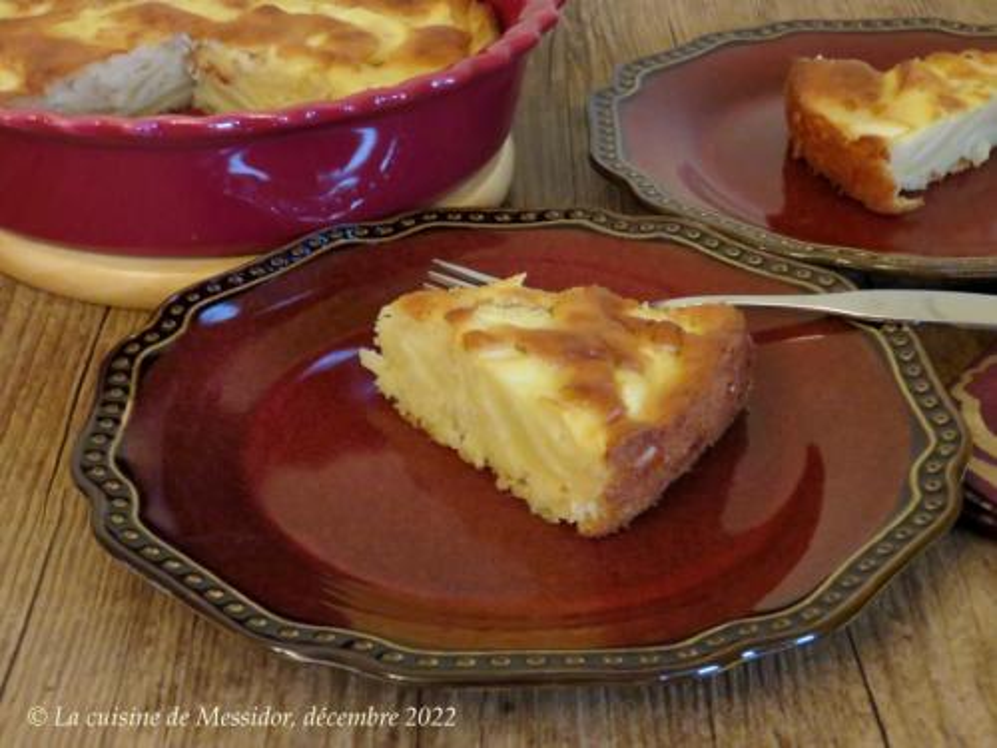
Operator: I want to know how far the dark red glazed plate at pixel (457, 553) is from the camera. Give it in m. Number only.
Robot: 0.50
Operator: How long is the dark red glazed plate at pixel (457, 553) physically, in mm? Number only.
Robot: 215
